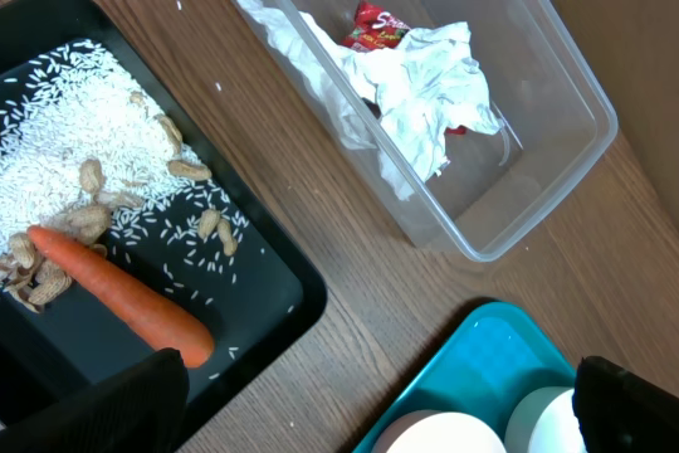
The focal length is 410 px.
Query: Which way should the end effector shift to line up with the black tray seen at (49, 352), left or right?
Result: left
Query: Figure out whether the teal serving tray seen at (497, 360) lies left or right of the hand.
Result: right
Query: How far must the arm move sideways so the gripper is aligned with the carrot seen at (161, 322) (centimetres)?
Result: 14.3 left
Query: Along the gripper's forward direction, how far do the fingertips have left to the black tray seen at (49, 352) (centimetres)? Leave out the unit.
Result: 12.9
Query: If the end effector travels 39 cm straight along where it's pointed, does it stop short of the teal serving tray seen at (497, 360)?
Result: No.
Query: How far in front of the tool tip does the carrot seen at (161, 322) sit along the approach axis, ignoring sideways offset (centimetres)? Leave out the unit.
Result: 13.9
